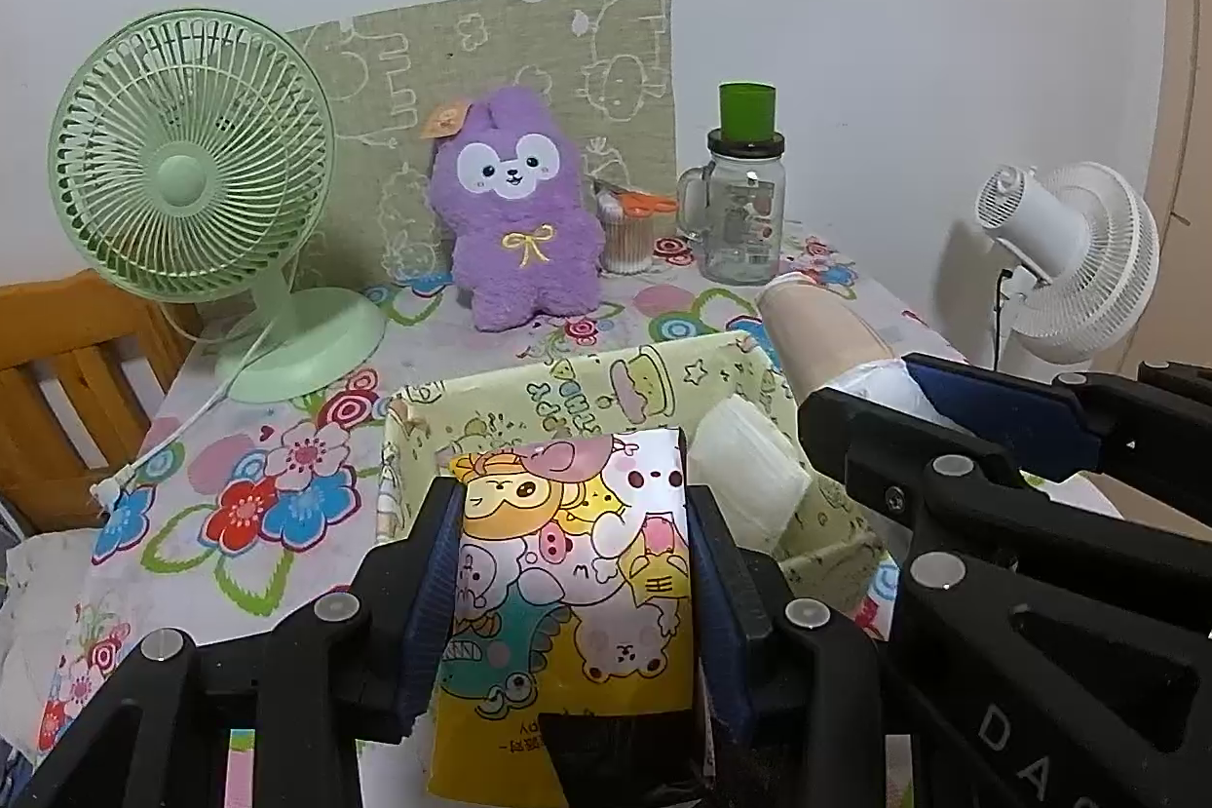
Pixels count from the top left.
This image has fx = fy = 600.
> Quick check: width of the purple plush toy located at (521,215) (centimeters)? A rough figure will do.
13 cm, roughly.
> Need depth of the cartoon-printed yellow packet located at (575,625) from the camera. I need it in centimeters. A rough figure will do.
Approximately 9 cm.
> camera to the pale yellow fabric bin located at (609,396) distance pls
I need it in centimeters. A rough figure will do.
I'd say 32 cm.
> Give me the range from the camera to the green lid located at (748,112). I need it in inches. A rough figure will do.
Depth: 19 in.
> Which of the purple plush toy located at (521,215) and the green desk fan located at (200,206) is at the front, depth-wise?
Looks like the green desk fan.
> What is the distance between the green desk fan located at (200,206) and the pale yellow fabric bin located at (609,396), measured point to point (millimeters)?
Best guess: 288 mm.
